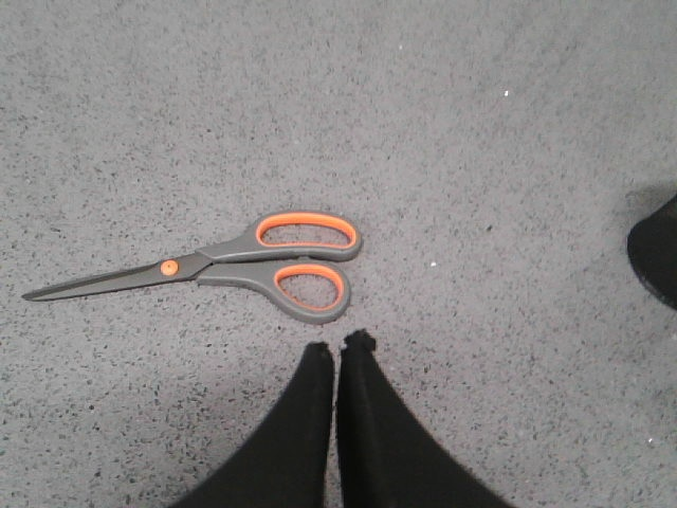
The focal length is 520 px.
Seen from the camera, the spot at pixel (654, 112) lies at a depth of 0.46 m.
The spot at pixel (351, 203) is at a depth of 0.37 m.
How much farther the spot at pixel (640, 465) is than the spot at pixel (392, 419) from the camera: 0.23 m.
